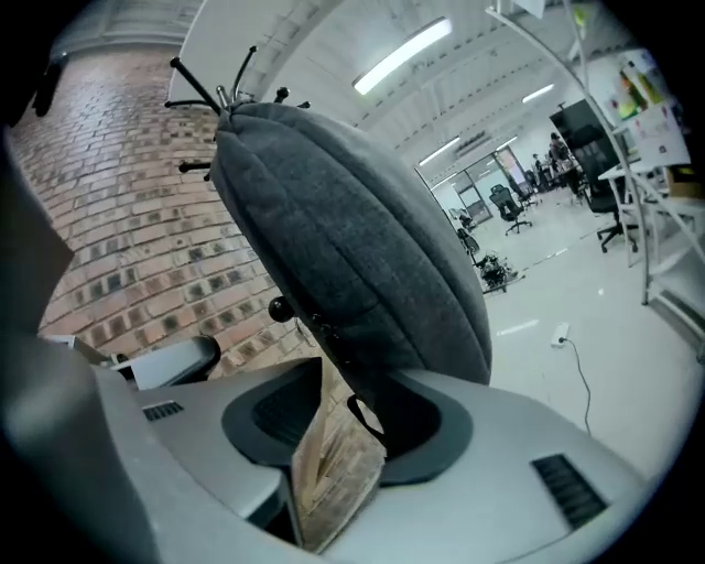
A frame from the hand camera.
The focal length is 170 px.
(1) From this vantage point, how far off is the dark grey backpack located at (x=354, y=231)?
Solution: 9.6 centimetres
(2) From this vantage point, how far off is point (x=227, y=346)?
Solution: 41.1 centimetres
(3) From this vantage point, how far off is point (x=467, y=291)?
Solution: 10.4 centimetres
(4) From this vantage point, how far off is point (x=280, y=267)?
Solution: 10.4 centimetres
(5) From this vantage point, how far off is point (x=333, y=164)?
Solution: 9.6 centimetres
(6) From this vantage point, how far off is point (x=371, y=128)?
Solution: 209.3 centimetres
